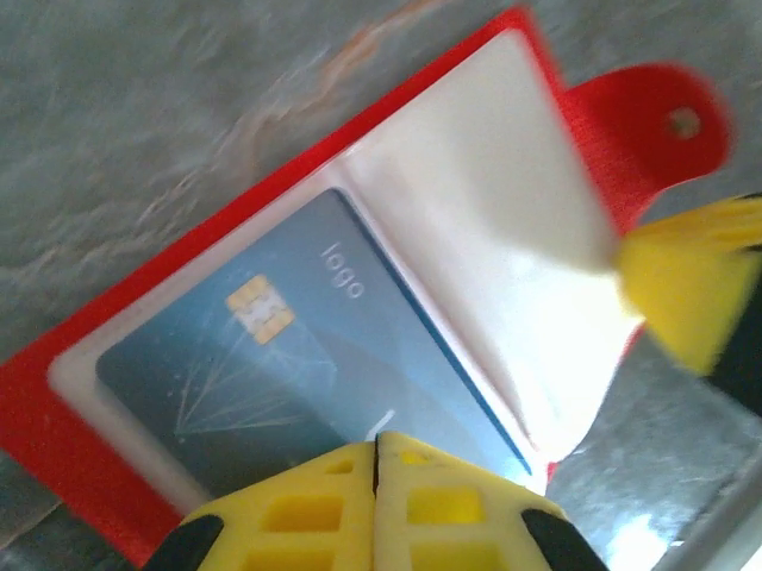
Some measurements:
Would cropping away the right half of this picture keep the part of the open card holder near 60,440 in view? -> Yes
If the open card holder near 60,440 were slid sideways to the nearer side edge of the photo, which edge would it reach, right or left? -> Left
